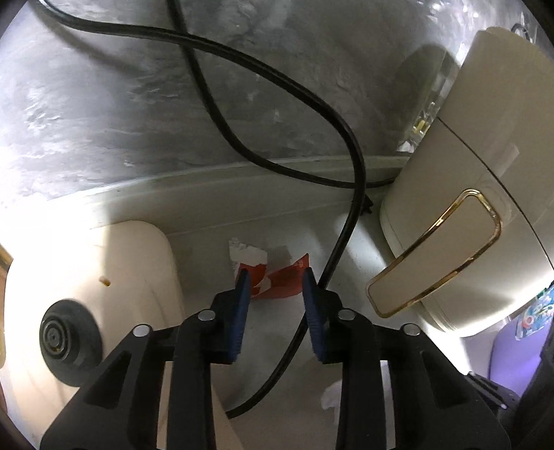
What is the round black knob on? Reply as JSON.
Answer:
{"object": "round black knob", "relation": "on", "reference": "cream-coloured object on the left"}
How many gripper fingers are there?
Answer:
Two
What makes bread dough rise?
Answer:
Yeast
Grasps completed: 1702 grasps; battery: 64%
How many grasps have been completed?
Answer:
1702 grasps have been completed.
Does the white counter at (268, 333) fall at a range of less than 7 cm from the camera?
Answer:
no
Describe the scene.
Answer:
A black two-fingered gripper reaches over a pale surface in front of a grey marbled wall. Cream-coloured objects stand on both sides, and a black cable loops down between them. A small red and white scrap lies on the surface near the gripper.
